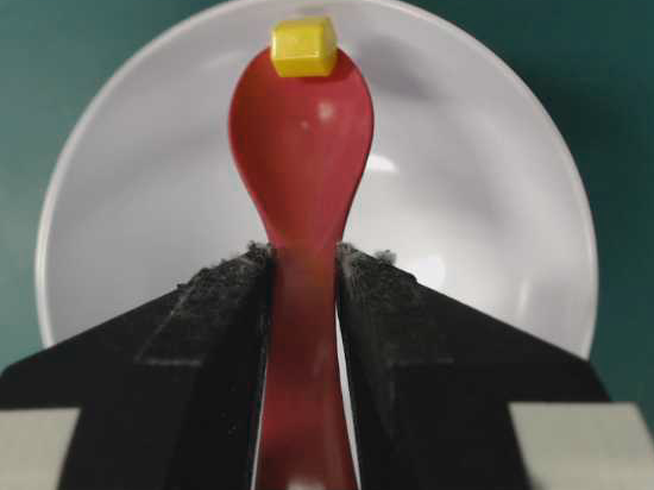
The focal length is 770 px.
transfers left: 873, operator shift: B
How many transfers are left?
There are 873 transfers left.

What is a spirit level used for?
A spirit level is used to check whether a surface is perfectly horizontal or vertical.

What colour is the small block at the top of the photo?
The small block is yellow.

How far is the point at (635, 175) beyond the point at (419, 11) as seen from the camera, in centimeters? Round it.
approx. 6 centimetres

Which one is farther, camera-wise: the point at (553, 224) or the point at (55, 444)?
the point at (553, 224)

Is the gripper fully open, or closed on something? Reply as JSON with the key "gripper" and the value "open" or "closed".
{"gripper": "closed"}

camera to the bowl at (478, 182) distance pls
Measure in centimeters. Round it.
approx. 23 centimetres

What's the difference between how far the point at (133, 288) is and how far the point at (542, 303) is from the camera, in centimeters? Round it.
approx. 4 centimetres

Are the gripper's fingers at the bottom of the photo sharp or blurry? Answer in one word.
Blurry

